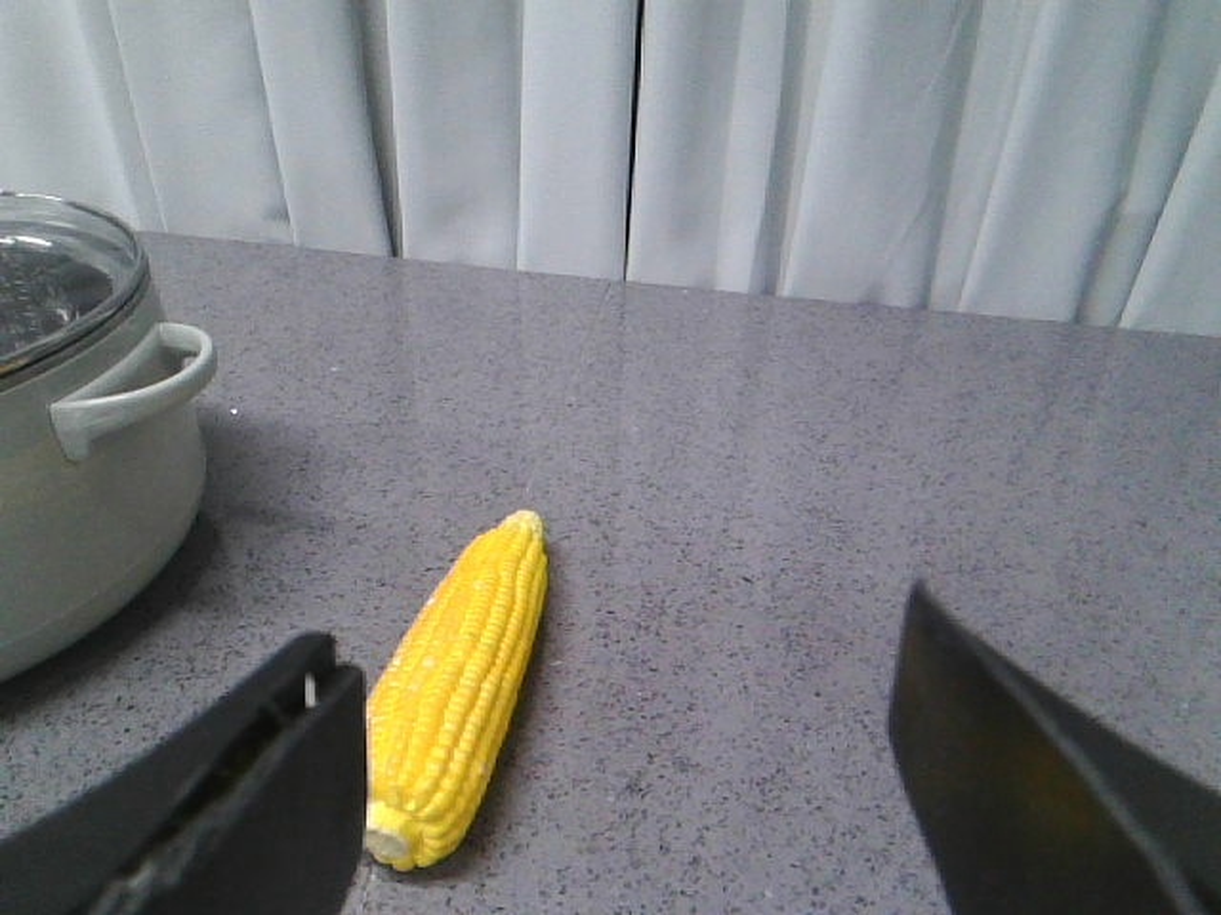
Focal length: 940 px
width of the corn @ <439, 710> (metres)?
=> 0.047
